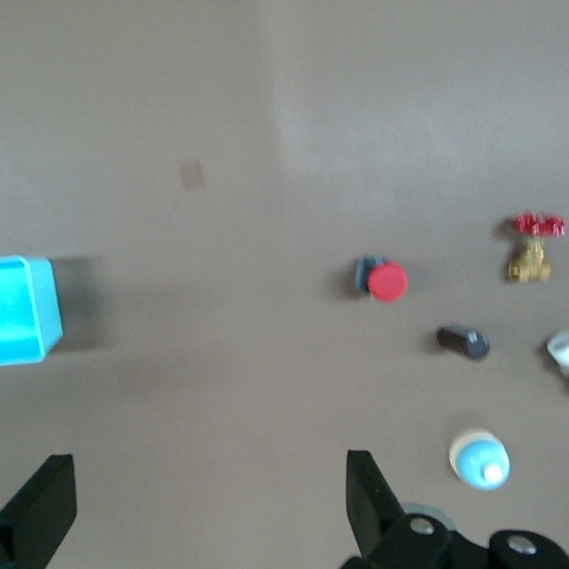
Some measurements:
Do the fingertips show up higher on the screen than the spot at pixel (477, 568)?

Yes.

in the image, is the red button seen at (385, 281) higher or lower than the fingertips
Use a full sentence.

The red button seen at (385, 281) is higher in the image.

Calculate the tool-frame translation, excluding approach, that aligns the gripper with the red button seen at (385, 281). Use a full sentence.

To line the gripper up with the red button seen at (385, 281), it should move 15.2 cm right and 4.5 cm up.

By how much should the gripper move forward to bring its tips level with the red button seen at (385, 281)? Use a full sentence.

The along-axis distance from the fingertips to the red button seen at (385, 281) works out to 29.4 cm.

